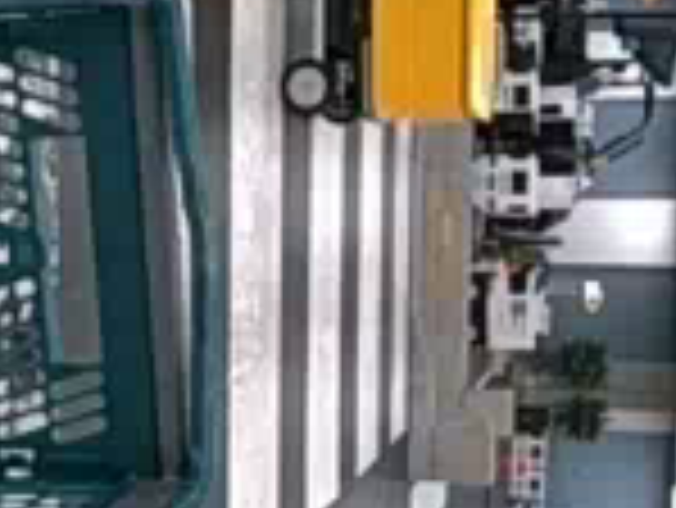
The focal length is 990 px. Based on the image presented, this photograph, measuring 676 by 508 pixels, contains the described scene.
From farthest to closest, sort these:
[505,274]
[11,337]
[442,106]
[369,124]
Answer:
[505,274] > [369,124] > [442,106] > [11,337]

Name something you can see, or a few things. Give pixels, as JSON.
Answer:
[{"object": "crate", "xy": [183, 247]}]

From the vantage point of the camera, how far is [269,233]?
11.337 ft

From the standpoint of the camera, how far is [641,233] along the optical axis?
13.907m

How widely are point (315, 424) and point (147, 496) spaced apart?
3766 millimetres

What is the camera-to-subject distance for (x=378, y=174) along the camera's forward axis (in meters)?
5.239

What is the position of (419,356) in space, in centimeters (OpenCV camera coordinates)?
(54.3, 69.6, 663.8)

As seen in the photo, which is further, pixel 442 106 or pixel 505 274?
pixel 505 274

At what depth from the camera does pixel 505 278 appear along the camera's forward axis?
8.885 m

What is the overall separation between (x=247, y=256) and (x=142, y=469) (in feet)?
9.306

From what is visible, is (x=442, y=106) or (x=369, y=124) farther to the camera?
(x=369, y=124)

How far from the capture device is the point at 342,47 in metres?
3.573

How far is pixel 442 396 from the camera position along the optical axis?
7.154 meters

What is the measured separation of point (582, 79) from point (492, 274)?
2585mm

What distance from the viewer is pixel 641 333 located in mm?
13825

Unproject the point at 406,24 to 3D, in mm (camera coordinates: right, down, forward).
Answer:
(233, -796, 3526)

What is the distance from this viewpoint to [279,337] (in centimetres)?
354.7

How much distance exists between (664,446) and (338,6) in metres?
11.683
